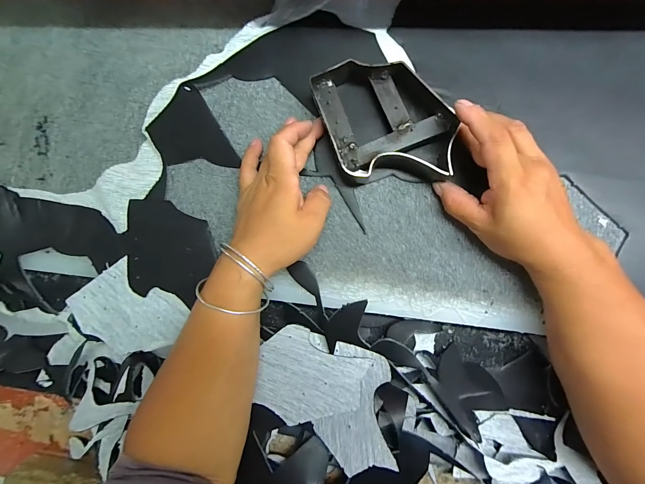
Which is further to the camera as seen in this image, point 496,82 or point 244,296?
point 496,82

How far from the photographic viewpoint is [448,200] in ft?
0.900

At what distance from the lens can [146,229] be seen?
1.058 feet

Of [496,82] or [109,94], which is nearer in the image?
[496,82]

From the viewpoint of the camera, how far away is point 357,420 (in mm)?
291

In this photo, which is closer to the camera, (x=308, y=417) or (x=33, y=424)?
(x=308, y=417)

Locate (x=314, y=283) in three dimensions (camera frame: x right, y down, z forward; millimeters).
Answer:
(-8, 41, 303)

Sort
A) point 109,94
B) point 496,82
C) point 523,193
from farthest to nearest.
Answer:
1. point 109,94
2. point 496,82
3. point 523,193

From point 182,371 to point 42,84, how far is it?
36.2cm

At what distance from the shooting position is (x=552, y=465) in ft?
0.870

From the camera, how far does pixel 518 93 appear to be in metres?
0.293

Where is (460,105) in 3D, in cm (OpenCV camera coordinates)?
(11.1, -10.9, 24.1)

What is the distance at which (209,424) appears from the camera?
0.829ft

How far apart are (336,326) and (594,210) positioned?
26.6 cm

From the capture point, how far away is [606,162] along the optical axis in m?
0.279

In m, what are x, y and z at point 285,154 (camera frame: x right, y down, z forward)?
(-0.032, -0.076, 0.261)

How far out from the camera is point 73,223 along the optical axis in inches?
13.02

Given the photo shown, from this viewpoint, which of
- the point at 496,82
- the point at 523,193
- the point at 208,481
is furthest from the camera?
the point at 496,82

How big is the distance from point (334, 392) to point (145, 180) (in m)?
0.295

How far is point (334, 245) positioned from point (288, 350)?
11.6cm

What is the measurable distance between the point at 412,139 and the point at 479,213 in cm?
9.0

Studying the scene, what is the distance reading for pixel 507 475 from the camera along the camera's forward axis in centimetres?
26.2

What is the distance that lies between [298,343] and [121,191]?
0.788 feet
